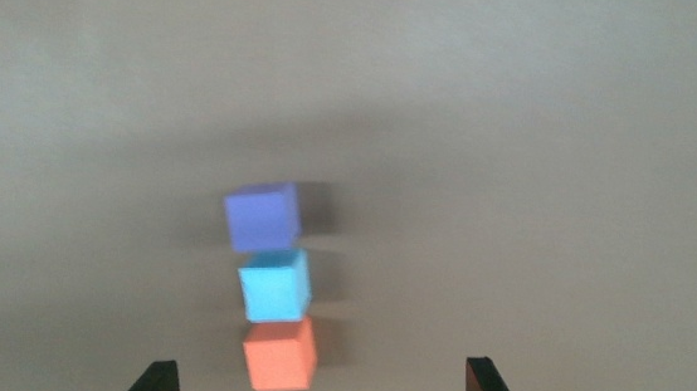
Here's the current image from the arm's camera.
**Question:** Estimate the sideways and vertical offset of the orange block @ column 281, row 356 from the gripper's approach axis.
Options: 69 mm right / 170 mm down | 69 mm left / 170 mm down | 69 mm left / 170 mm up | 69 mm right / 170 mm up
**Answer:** 69 mm left / 170 mm down

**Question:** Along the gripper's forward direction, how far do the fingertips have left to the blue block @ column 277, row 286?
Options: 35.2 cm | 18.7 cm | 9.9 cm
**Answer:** 35.2 cm

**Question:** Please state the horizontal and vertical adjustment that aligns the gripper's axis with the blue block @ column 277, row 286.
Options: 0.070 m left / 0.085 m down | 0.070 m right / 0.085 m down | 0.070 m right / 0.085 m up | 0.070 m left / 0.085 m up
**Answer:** 0.070 m left / 0.085 m down

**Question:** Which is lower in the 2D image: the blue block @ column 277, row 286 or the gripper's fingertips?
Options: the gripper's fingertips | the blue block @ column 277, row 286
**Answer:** the gripper's fingertips

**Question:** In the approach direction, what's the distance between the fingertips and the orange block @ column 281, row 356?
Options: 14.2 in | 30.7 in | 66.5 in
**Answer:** 14.2 in

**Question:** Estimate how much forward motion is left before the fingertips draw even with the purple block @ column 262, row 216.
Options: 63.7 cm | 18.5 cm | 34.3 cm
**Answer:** 34.3 cm

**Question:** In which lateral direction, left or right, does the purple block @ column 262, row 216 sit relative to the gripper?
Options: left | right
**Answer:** left

